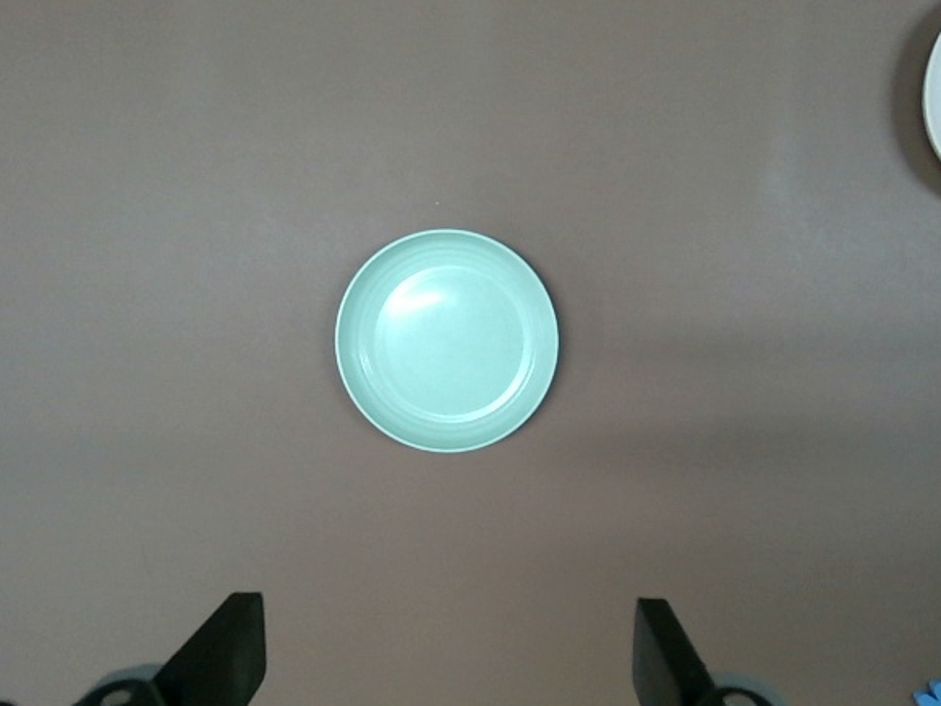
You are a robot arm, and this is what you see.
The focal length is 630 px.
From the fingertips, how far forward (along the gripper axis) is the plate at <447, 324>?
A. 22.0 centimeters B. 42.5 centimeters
B
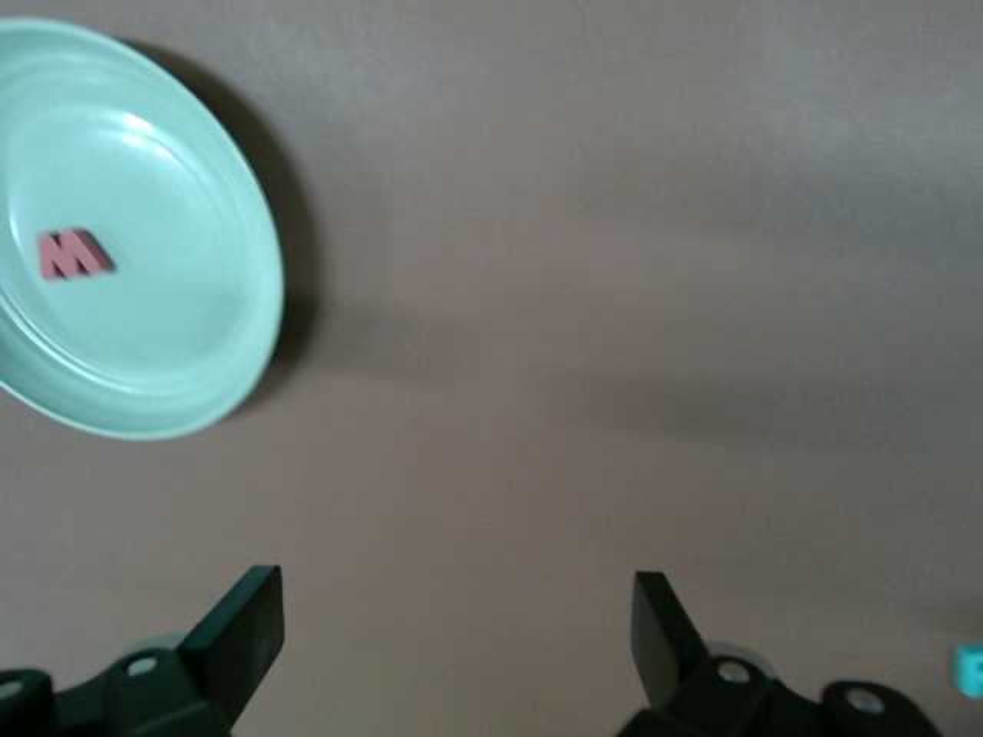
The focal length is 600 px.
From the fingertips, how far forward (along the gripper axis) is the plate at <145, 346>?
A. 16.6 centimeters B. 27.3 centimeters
A
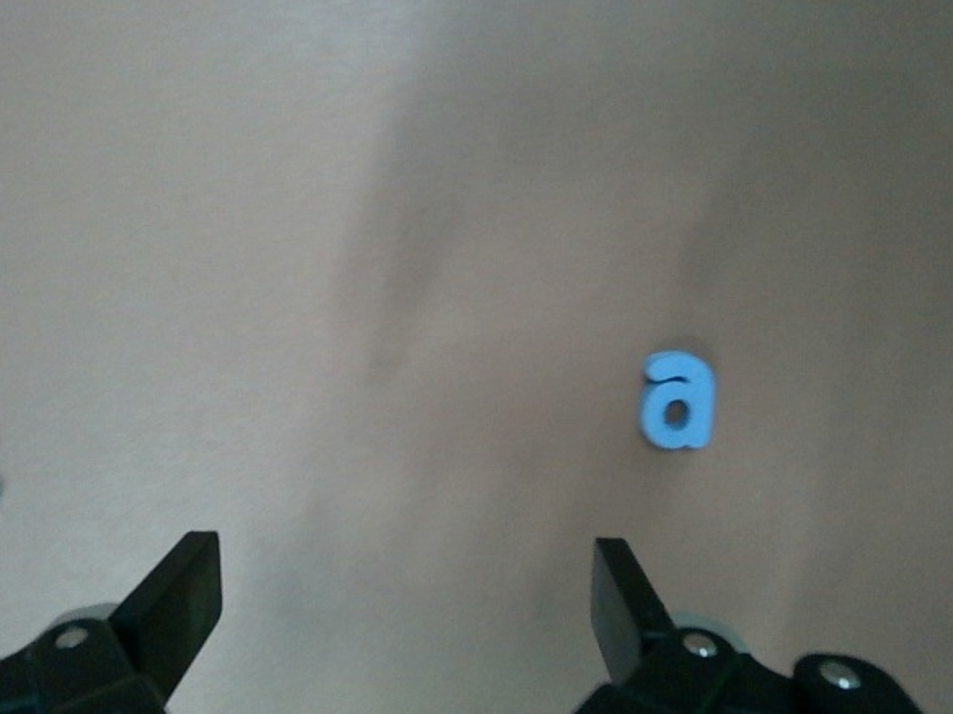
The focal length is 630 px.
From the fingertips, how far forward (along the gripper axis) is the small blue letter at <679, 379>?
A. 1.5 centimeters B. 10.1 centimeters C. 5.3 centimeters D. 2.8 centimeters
C
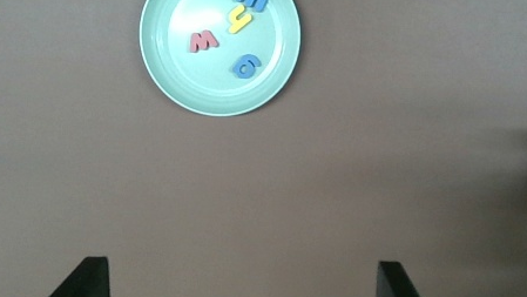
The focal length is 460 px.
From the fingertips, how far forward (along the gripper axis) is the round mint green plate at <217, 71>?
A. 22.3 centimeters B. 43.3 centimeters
B
